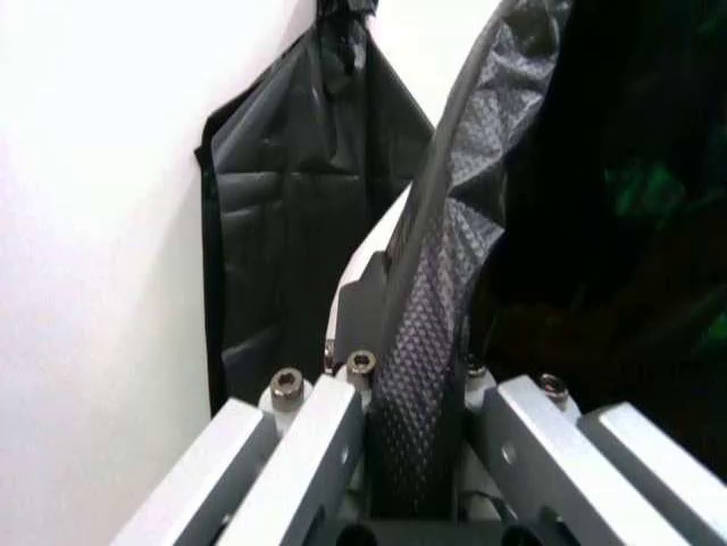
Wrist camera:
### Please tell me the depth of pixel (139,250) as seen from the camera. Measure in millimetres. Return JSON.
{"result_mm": 349}

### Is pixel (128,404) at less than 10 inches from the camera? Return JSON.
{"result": false}

